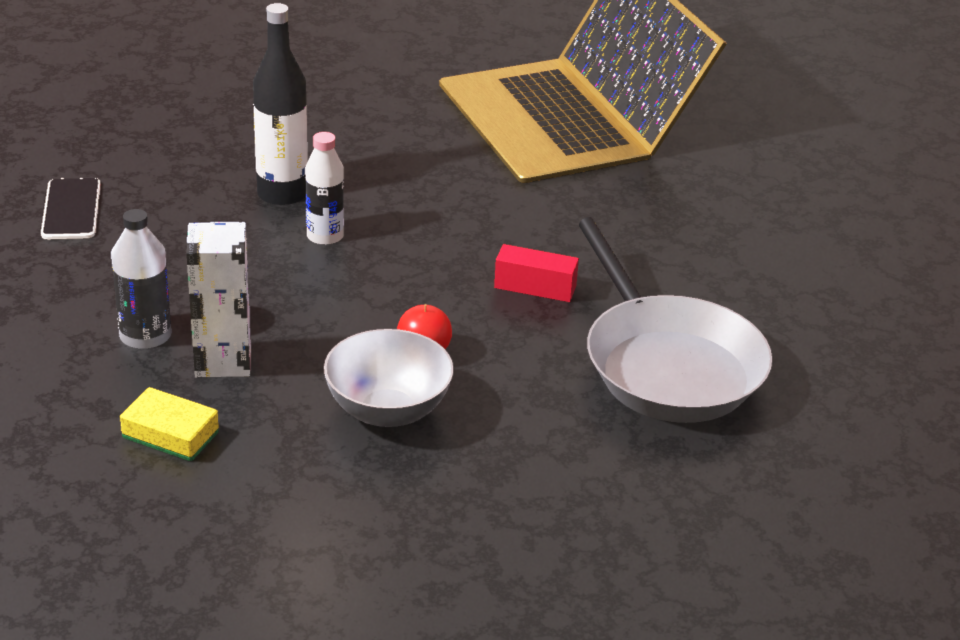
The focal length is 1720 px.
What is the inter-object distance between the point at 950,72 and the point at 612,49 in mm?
619

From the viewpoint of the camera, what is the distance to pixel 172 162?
104.01 inches

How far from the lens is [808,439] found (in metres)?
2.169

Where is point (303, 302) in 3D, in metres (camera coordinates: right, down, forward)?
(-0.242, -0.024, 2.360)

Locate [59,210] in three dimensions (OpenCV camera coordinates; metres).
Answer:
(-0.611, -0.159, 2.505)

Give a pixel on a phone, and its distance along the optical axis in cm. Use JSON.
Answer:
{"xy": [71, 208], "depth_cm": 251.0}

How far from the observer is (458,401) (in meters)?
2.200

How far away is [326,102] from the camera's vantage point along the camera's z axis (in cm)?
281.4

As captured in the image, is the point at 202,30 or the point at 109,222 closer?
the point at 109,222

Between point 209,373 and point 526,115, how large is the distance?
81.4 centimetres

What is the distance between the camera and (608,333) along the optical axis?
2293 millimetres

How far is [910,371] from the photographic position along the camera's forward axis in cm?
229.3

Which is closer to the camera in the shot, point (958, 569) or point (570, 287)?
point (958, 569)

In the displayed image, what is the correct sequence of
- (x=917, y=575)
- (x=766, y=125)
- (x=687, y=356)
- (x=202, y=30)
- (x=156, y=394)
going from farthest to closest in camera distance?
1. (x=202, y=30)
2. (x=766, y=125)
3. (x=687, y=356)
4. (x=156, y=394)
5. (x=917, y=575)

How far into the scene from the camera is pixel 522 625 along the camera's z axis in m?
1.889

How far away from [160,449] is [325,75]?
98.4 centimetres

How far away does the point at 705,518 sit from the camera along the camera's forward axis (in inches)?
80.39

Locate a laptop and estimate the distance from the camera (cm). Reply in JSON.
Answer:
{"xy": [593, 91], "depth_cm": 285.3}

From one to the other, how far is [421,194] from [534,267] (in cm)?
30.4
